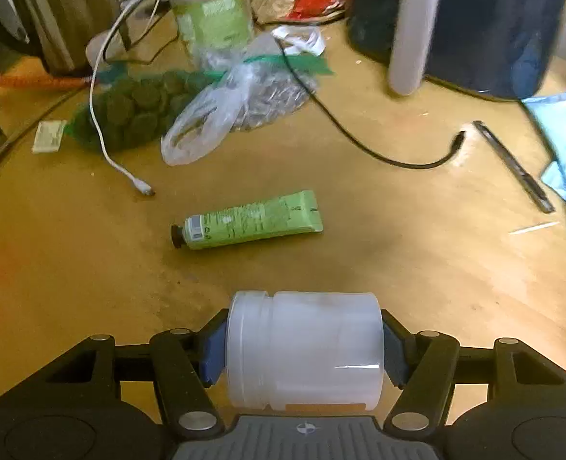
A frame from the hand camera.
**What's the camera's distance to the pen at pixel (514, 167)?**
11.1 inches.

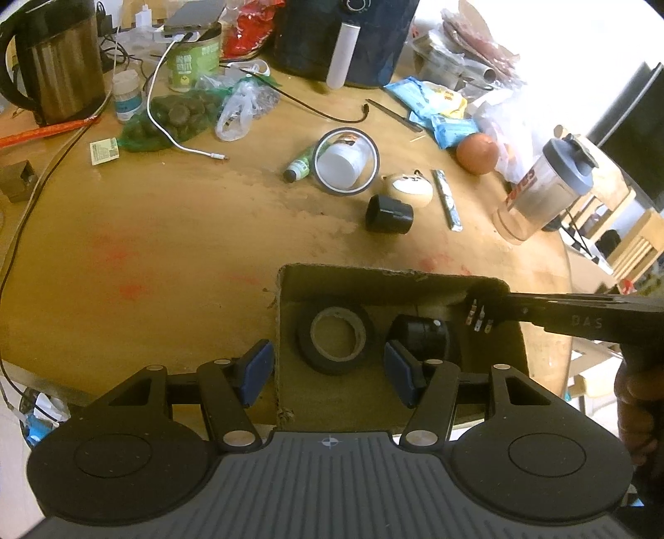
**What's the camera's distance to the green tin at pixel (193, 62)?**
15.2 inches.

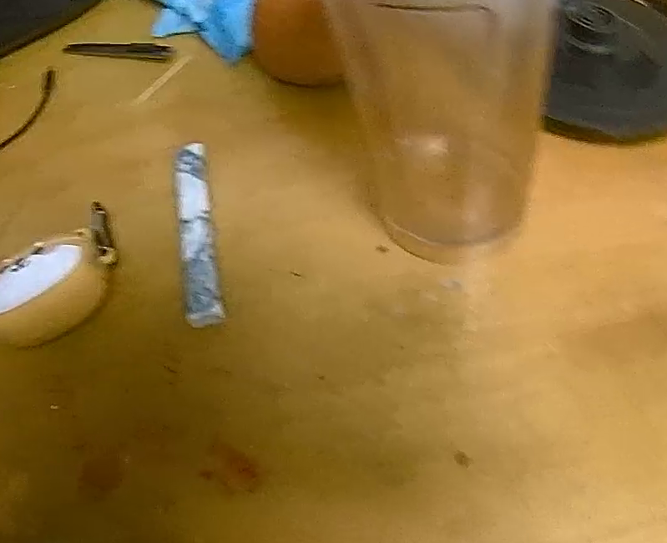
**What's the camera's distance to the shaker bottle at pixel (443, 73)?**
7.7 inches.

